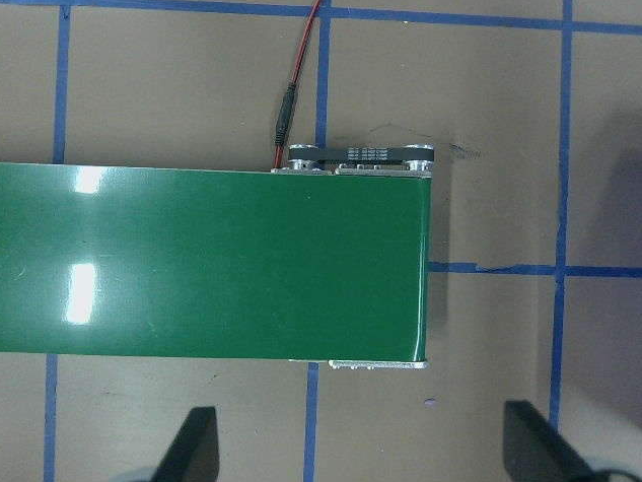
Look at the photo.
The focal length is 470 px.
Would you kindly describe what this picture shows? A green conveyor belt with a small black drive belt at its side and a red and black wire lies over a beige surface marked with blue lines, with two dark gripper fingers at the bottom edge.
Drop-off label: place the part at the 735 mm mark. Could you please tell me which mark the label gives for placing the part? 735 mm
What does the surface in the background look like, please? A beige surface with blue grid lines
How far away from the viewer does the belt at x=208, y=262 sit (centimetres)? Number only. 37.7
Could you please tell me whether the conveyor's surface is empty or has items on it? The conveyor's surface is empty.
